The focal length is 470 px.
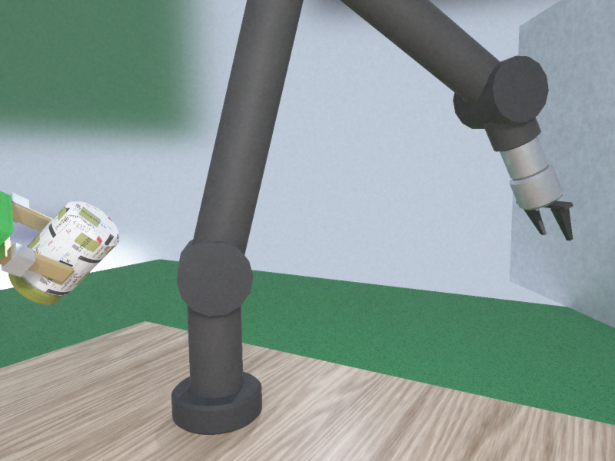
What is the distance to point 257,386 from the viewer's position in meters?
0.583

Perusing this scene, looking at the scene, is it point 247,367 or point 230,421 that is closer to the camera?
point 230,421

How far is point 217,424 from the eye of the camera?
1.752ft

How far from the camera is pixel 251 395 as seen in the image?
0.562 metres

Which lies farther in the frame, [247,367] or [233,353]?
[247,367]

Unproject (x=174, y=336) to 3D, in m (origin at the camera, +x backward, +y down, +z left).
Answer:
(-0.879, 0.199, 0.251)

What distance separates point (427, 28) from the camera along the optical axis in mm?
576

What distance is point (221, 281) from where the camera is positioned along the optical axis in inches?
20.76

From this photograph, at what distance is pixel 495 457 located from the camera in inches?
19.29

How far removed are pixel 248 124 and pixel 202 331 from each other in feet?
0.803

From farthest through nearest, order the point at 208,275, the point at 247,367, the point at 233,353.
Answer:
the point at 247,367 > the point at 233,353 > the point at 208,275

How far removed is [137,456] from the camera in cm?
49.9

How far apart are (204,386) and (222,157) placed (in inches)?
10.59

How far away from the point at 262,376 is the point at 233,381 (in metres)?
0.139

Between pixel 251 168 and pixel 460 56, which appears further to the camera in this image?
pixel 460 56

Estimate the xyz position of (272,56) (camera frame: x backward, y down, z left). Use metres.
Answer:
(-0.530, -0.197, 0.040)

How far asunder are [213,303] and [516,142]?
0.451 m

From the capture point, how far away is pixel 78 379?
0.690 metres

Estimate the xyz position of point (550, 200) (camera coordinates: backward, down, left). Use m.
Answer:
(-0.648, -0.041, -0.336)

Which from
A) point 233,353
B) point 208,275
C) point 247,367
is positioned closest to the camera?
point 208,275

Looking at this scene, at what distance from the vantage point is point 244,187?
53.7cm

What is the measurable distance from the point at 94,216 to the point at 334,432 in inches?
14.28

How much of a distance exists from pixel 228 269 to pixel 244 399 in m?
0.157
